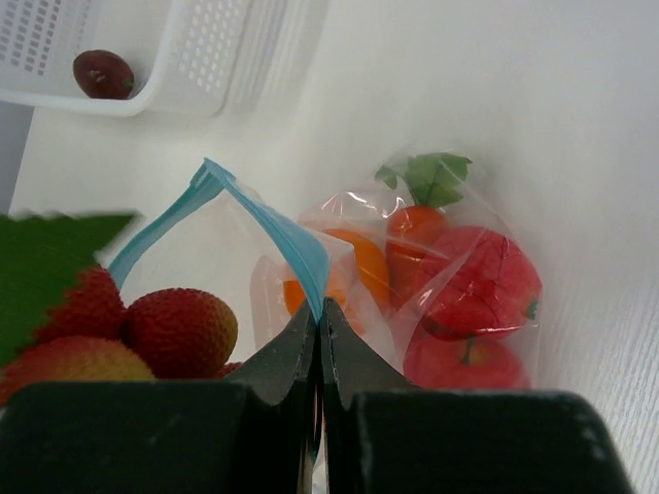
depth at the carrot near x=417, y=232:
29.9 cm
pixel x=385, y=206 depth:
31.7 cm
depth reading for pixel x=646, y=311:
23.4 cm
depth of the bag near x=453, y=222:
29.1 cm
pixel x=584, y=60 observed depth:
26.3 cm
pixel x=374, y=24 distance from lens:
34.1 cm
